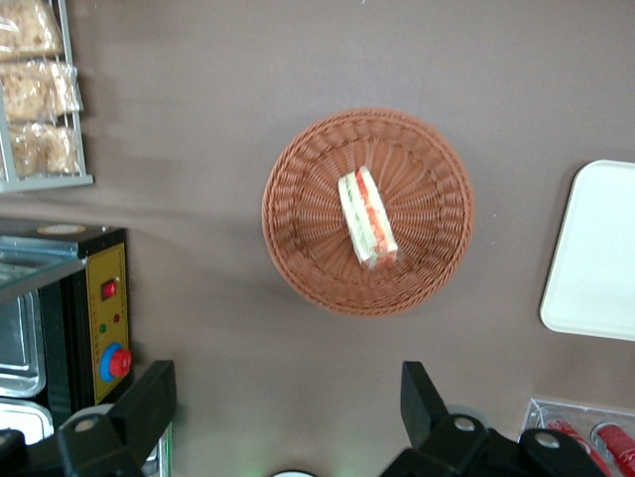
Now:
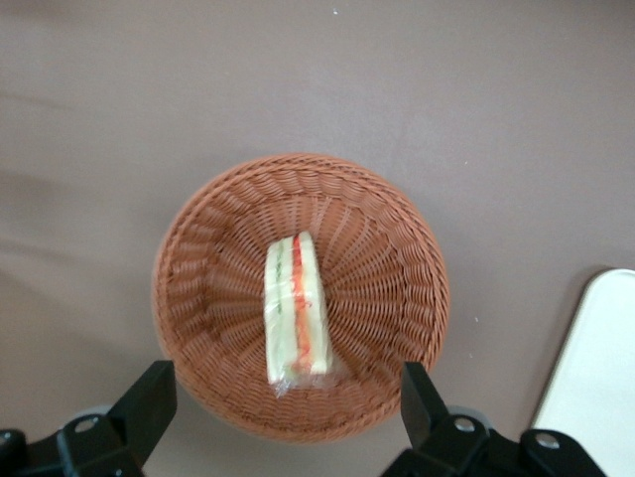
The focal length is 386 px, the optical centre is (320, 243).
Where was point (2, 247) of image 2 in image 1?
[142, 214]
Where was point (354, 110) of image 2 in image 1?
[386, 72]
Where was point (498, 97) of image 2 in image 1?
[492, 45]
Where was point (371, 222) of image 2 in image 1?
[409, 153]
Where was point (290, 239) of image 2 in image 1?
[352, 173]
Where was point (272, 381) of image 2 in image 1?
[363, 260]
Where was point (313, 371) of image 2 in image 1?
[389, 250]
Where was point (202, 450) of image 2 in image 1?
[304, 342]
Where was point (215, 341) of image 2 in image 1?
[306, 257]
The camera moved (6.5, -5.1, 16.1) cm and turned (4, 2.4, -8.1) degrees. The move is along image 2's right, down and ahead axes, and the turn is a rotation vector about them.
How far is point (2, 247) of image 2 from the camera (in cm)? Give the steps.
Match in image 1: (142, 214)
Lens distortion: small
Corrected for the turn = (142, 214) rotated by (-4, -2.4, 8.1) degrees = (127, 214)
Disparity in x = 127 − 2 = 125 px
Pixels from centre = 127 − 320 = -193 px
Depth = (focal length × move right − pixels from centre × move ahead) ÷ disparity = (386 × 6.5 − (-193) × 16.1) ÷ 125 = (2509 − (-3107.3)) ÷ 125 = 5616.3 ÷ 125 = 44.9 cm
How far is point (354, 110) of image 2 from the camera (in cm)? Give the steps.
Match in image 1: (386, 72)
Lens distortion: small
Corrected for the turn = (386, 72) rotated by (-4, -2.4, 8.1) degrees = (389, 114)
Disparity in x = 389 − 354 = 35 px
Pixels from centre = 389 − 320 = 69 px
Depth = (focal length × move right − pixels from centre × move ahead) ÷ disparity = (386 × 6.5 − 69 × 16.1) ÷ 35 = (2509 − 1110.9) ÷ 35 = 1398.1 ÷ 35 = 39.9 cm
